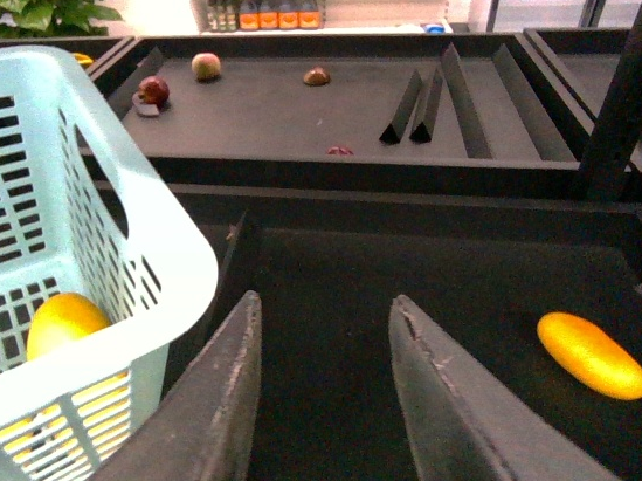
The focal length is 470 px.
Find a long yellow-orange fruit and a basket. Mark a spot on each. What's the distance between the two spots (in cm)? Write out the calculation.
Long yellow-orange fruit: at (593, 355), depth ≈ 52.6 cm
Basket: at (163, 241), depth ≈ 20.8 cm
Offset across the image ≈ 43.5 cm
Depth offset = 52.6 − 20.8 = 31.8 cm
Total distance = √(offset across the image² + depth offset²) = √(43.5² + 31.8²) = 53.9 cm
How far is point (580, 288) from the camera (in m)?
0.669
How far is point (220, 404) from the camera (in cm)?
6.7
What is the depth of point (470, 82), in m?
1.221
